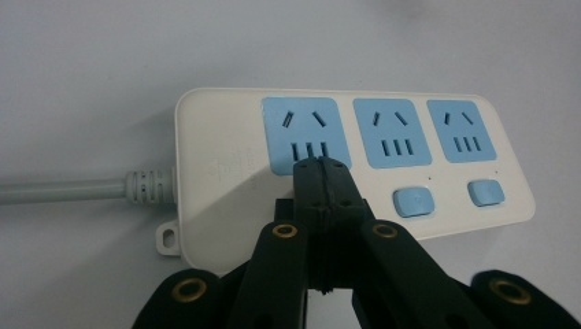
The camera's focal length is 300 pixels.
> If the items were numbered upward starting from the bottom of the picture, which of the blue button located at column 413, row 198 or the power strip gets the larger number?
[a] the blue button
[b] the power strip
b
> Is the blue button located at column 413, row 198 neither left of the centre nor in the exact middle of the photo?
[a] yes
[b] no
a
